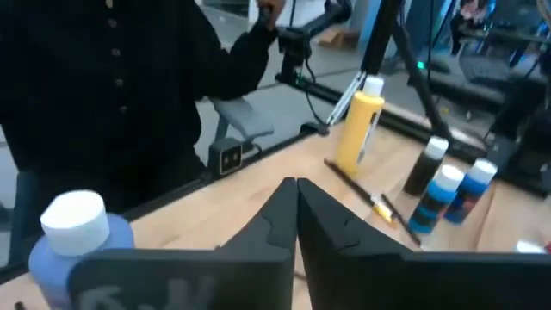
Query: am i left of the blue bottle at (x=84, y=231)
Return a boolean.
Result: false
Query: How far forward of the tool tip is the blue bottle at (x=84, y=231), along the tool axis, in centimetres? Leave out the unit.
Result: 2.0
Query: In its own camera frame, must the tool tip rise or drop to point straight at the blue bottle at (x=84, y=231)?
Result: down
